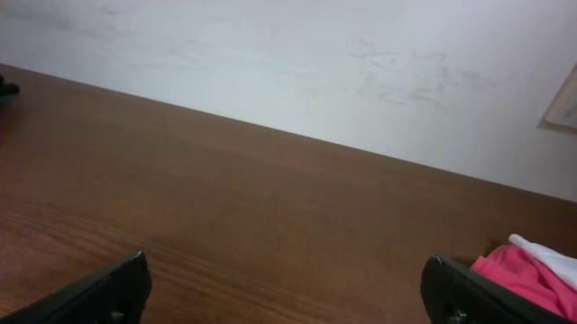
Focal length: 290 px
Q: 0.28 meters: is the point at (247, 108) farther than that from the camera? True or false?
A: True.
